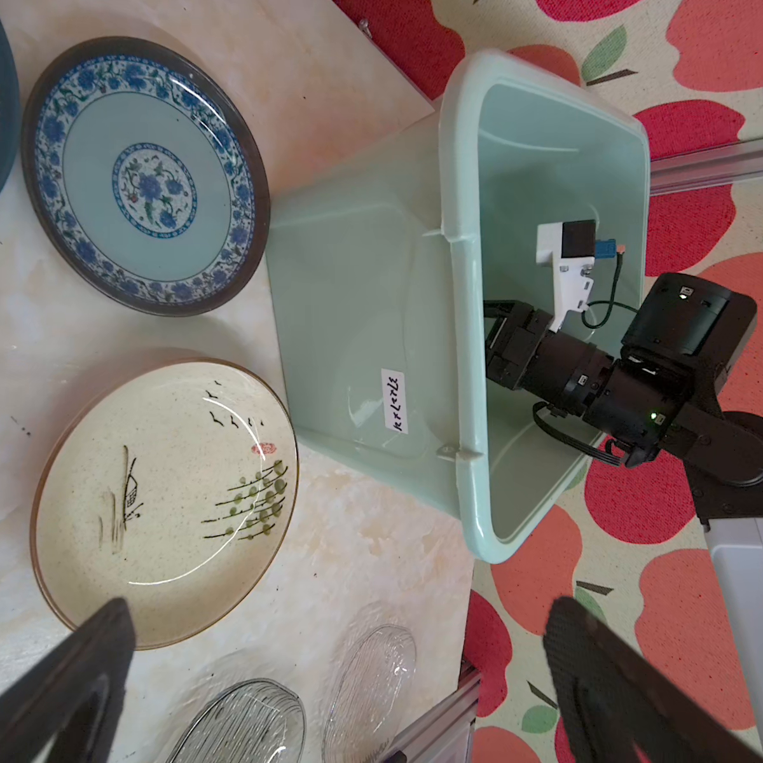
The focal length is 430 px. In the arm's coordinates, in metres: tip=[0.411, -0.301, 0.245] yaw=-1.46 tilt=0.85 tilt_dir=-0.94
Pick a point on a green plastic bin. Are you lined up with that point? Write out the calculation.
Green plastic bin: at (404, 240)
Going straight down, the gripper lands at: (73, 448)
Error right in the image ≈ 0.126 m
Error up in the image ≈ 0.106 m
Image right, in the arm's axes = (cos(yaw), sin(yaw)) = (cos(-1.46), sin(-1.46)) = (0.111, -0.994)
Image up, in the arm's axes = (-sin(yaw), cos(yaw)) = (0.994, 0.111)
Move = error right · image right + error up · image up = 0.126 · (0.111, -0.994) + 0.106 · (0.994, 0.111) = (0.119, -0.113) m
New position = tip + move = (0.411, -0.301) + (0.119, -0.113) = (0.530, -0.414) m
Length of the move = √(0.119² + (-0.113)²) = 0.164 m
Lined up (within 0.02 m)? 0.164 ≥ 0.02, so no
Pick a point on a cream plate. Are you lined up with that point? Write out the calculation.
Cream plate: at (166, 494)
Going straight down, the gripper lands at: (73, 448)
Error right in the image ≈ 0.059 m
Error up in the image ≈ -0.044 m
Image right, in the arm's axes = (cos(yaw), sin(yaw)) = (cos(-1.46), sin(-1.46)) = (0.111, -0.994)
Image up, in the arm's axes = (-sin(yaw), cos(yaw)) = (0.994, 0.111)
Move = error right · image right + error up · image up = 0.059 · (0.111, -0.994) + (-0.044) · (0.994, 0.111) = (-0.037, -0.064) m
New position = tip + move = (0.411, -0.301) + (-0.037, -0.064) = (0.374, -0.365) m
Length of the move = √((-0.037)² + (-0.064)²) = 0.074 m
Lined up (within 0.02 m)? 0.074 ≥ 0.02, so no
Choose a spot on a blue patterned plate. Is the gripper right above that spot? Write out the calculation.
Blue patterned plate: at (145, 173)
Going straight down, the gripper lands at: (73, 448)
Error right in the image ≈ 0.049 m
Error up in the image ≈ 0.154 m
Image right, in the arm's axes = (cos(yaw), sin(yaw)) = (cos(-1.46), sin(-1.46)) = (0.111, -0.994)
Image up, in the arm's axes = (-sin(yaw), cos(yaw)) = (0.994, 0.111)
Move = error right · image right + error up · image up = 0.049 · (0.111, -0.994) + 0.154 · (0.994, 0.111) = (0.159, -0.032) m
New position = tip + move = (0.411, -0.301) + (0.159, -0.032) = (0.570, -0.333) m
Length of the move = √(0.159² + (-0.032)²) = 0.162 m
Lined up (within 0.02 m)? 0.162 ≥ 0.02, so no
